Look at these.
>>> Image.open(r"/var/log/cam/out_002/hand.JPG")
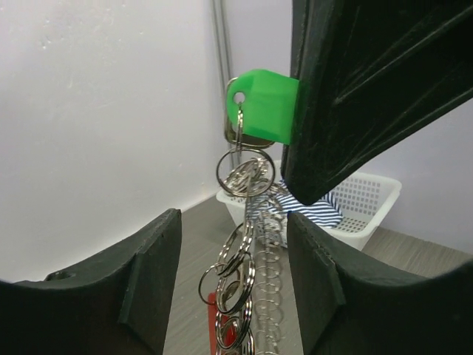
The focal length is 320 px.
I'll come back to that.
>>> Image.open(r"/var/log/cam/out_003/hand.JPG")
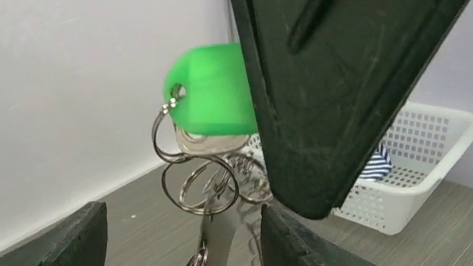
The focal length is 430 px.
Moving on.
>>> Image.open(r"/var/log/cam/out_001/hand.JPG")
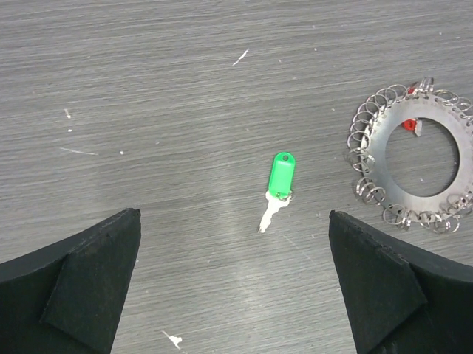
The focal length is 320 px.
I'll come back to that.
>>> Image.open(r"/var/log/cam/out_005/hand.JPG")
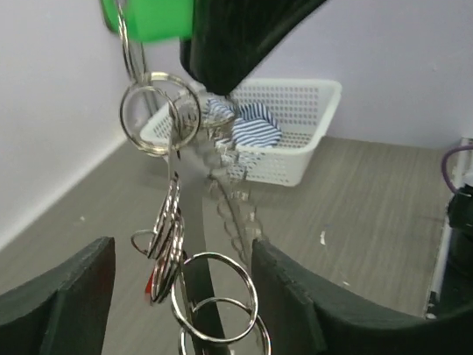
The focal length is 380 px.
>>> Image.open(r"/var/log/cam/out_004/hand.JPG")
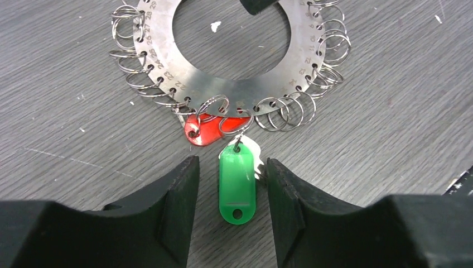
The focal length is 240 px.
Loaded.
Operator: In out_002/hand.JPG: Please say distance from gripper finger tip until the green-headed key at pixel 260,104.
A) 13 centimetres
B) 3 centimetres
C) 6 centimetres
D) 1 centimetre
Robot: C
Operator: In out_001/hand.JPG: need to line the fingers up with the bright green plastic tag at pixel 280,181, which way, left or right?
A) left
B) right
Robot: B
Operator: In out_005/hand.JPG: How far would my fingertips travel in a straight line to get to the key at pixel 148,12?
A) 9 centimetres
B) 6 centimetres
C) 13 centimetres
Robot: A
